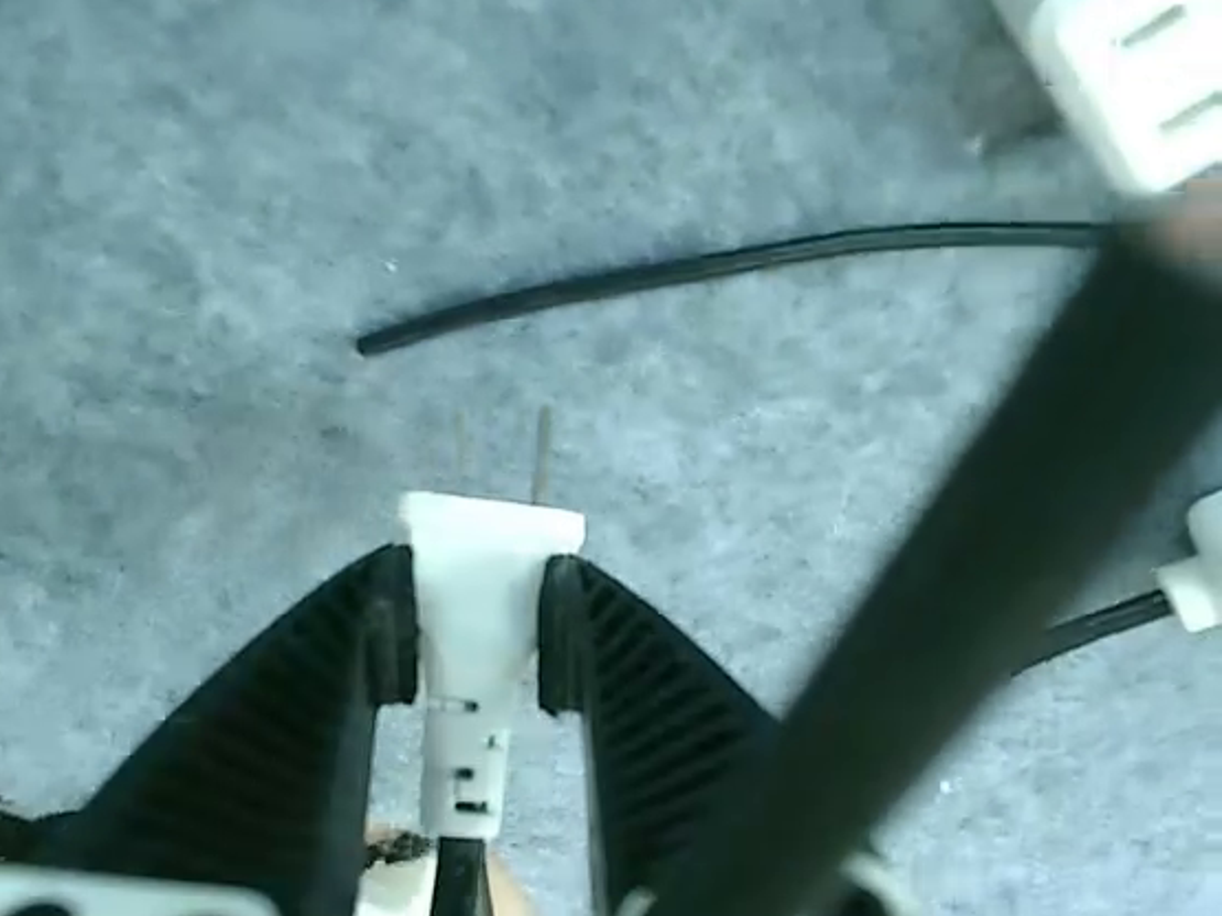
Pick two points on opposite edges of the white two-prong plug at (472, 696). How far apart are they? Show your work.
Real size ~ 4.3 cm
Edges: (457, 836), (494, 501)
Size in the image = sqrt((494 - 457)**2 + (836 - 501)**2) = 337 px
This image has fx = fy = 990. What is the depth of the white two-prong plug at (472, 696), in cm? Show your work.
Distance from the camera = focal length * real size / size in the image = 990 * 4.3 / 337 = 12.6 cm
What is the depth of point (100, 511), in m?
0.177
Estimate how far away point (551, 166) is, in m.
0.133
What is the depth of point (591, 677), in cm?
10.7
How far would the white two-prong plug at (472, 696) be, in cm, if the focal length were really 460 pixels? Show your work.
Distance from the camera = focal length * real size / size in the image = 460 * 4.3 / 337 = 5.9 cm
